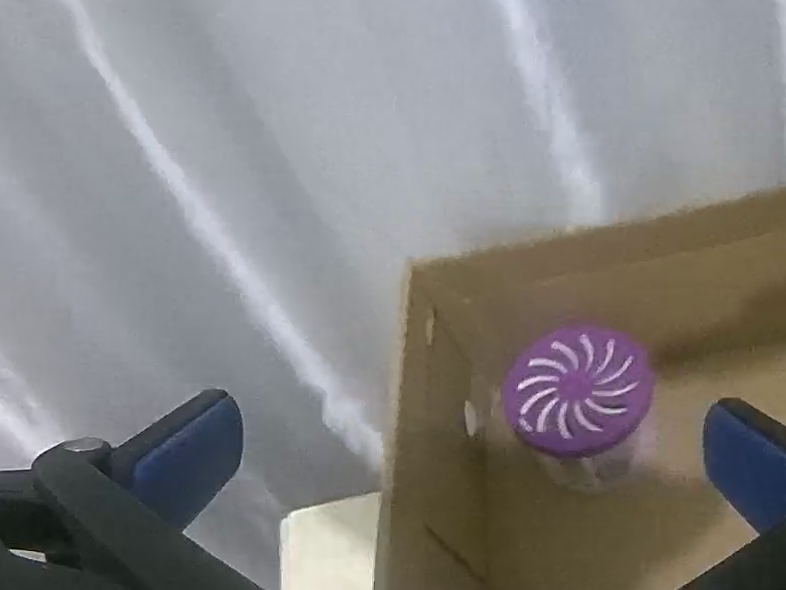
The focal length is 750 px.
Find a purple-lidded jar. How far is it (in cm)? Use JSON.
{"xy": [578, 393], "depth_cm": 31.0}
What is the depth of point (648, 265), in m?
0.314
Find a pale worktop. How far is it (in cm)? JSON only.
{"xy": [327, 542], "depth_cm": 35.4}
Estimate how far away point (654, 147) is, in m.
0.391
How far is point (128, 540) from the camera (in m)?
0.071
